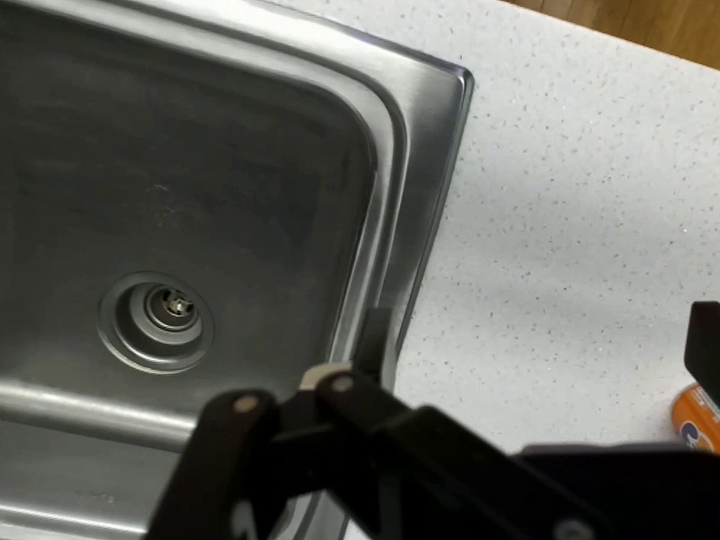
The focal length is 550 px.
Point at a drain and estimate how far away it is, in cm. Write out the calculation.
Pixel: (154, 316)
Endpoints: (106, 294), (204, 352)
Span in pixels = sqrt((204 - 106)^2 + (352 - 294)^2) = 114 px
Actual span ≈ 11.0 cm
Depth = focal length * actual span / span in pixels = 550 * 11.0 / 114 = 53.1 cm
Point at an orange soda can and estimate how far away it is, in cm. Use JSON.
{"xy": [704, 426], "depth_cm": 40.7}
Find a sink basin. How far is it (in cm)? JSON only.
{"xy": [204, 145], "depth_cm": 48.1}
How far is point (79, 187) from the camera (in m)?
0.494
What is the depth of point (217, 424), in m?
0.100
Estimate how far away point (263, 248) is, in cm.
52.3
